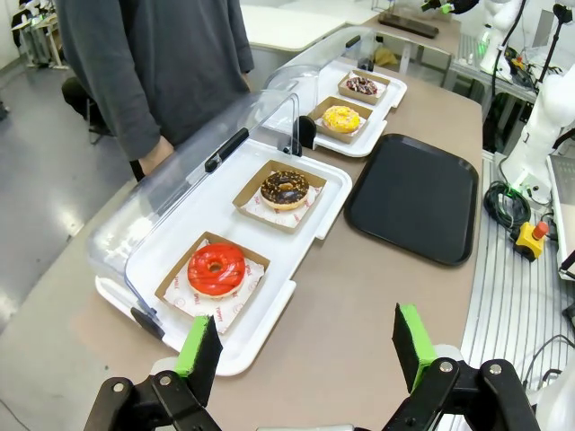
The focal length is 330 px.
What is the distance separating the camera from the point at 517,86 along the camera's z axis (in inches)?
52.26

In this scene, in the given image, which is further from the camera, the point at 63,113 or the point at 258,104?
the point at 63,113

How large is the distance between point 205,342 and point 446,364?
88 mm

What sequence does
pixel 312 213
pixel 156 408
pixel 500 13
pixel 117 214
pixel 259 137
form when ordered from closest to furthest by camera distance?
pixel 156 408, pixel 117 214, pixel 312 213, pixel 259 137, pixel 500 13

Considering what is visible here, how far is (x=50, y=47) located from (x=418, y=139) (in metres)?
4.526

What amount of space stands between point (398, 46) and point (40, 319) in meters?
3.298

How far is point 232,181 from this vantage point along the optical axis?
26.31 inches

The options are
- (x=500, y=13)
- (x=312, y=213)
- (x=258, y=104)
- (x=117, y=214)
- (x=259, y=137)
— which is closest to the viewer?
(x=117, y=214)

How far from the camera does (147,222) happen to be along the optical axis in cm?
36.9

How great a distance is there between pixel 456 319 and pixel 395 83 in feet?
2.514

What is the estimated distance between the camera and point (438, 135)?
81.2 cm

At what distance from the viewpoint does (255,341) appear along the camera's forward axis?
0.433 m

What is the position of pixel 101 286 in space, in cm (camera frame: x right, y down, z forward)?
(-31.1, 11.1, 47.7)

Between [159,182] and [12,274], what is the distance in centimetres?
176.8

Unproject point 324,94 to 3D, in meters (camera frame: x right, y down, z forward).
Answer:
(0.107, -0.362, 0.888)

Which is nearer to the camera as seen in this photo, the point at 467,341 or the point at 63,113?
the point at 467,341

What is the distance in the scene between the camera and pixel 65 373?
1.078m

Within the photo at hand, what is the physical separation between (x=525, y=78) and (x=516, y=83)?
12.7cm

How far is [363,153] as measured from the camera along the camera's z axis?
0.702 metres

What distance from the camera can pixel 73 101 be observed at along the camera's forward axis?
1.882m

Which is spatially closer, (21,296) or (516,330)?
(516,330)

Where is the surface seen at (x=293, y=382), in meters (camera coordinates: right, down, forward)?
(0.008, 0.227, 0.420)

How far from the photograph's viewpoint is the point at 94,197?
69.47 inches
